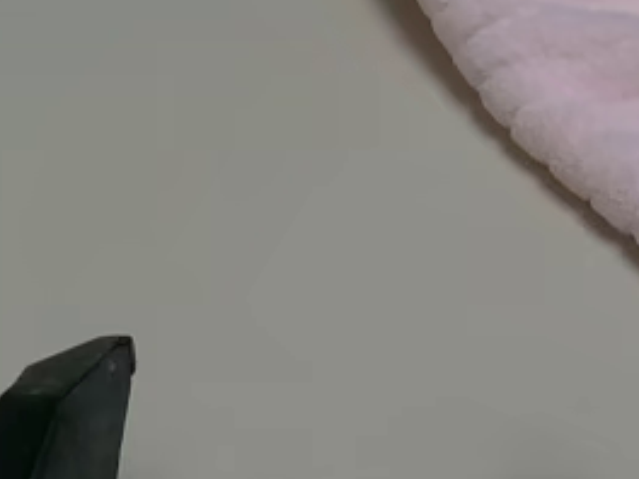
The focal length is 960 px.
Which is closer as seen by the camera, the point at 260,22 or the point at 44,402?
the point at 44,402

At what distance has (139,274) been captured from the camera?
0.695 feet

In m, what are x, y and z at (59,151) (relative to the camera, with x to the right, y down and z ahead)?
(-0.066, -0.022, 0.242)

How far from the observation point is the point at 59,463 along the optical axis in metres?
0.094

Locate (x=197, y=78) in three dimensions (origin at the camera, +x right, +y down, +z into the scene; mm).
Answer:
(-33, -43, 261)

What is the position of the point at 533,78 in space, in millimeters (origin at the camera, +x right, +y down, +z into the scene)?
(54, -40, 243)

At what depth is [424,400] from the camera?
186mm

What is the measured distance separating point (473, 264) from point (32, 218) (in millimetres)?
104

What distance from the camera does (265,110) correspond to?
250 mm

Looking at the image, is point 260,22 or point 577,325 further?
point 260,22

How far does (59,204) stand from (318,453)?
0.094 meters

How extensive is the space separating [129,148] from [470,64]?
9.0 cm

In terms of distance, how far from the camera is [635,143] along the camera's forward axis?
232mm

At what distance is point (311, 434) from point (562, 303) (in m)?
0.062

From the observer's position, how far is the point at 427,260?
211 mm

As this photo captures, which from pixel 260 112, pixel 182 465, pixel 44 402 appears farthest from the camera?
pixel 260 112

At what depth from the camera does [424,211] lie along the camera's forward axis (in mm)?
222

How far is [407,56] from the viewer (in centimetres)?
26.3

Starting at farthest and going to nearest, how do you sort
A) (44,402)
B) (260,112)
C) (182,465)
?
(260,112) → (182,465) → (44,402)

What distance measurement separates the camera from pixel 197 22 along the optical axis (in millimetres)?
280

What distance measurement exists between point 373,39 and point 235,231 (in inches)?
3.18

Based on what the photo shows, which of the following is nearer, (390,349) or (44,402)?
(44,402)

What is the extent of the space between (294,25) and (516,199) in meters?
0.091
